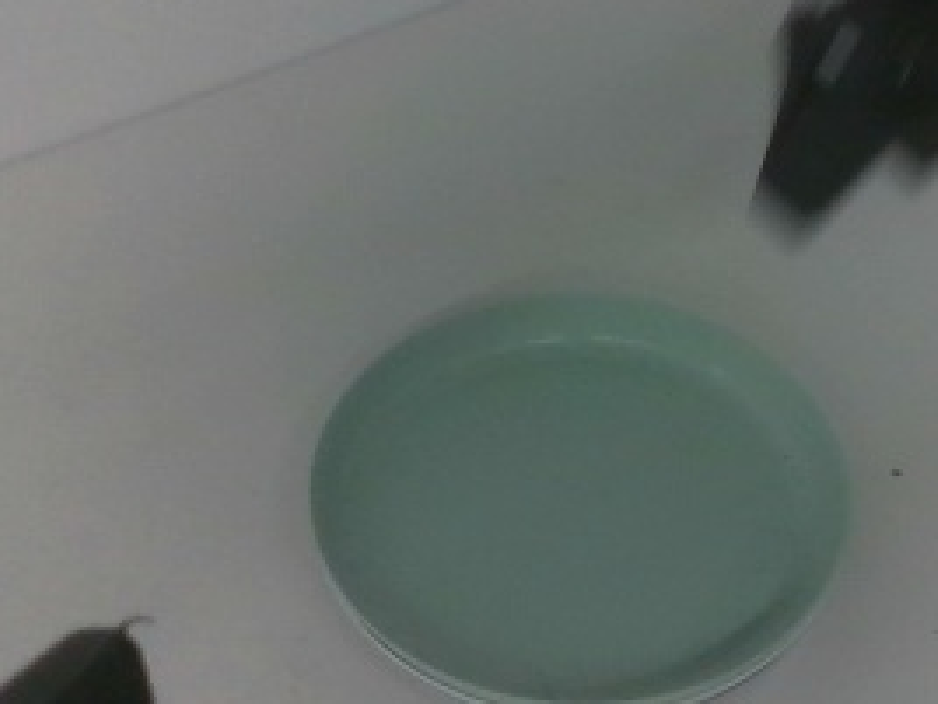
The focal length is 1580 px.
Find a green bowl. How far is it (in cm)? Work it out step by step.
Pixel: (575, 460)
Edges: (313, 509), (845, 509)
Size in the image = 845 − 313 = 532 px
Real size ≈ 18.6 cm
Depth = focal length × real size ÷ size in the image = 1580 × 18.6 ÷ 532 = 55.2 cm
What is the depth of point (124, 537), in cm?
55.4
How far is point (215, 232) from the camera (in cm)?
66.2
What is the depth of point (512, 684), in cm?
51.5
